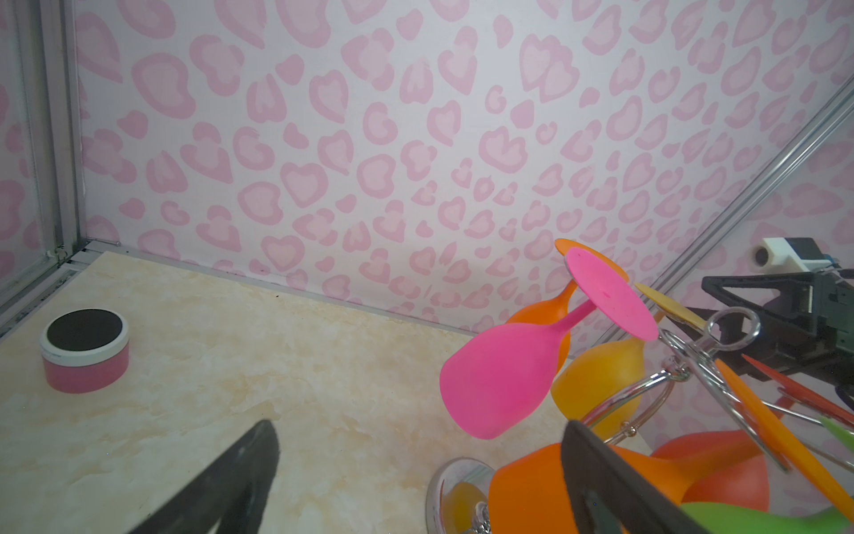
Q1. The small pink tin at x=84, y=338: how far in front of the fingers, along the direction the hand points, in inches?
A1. 7.0

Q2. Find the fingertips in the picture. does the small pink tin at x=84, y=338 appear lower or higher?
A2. higher

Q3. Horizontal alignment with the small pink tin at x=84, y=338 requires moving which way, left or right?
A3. left

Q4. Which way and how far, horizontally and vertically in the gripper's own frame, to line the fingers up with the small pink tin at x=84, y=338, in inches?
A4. left: 12.9 / down: 4.1

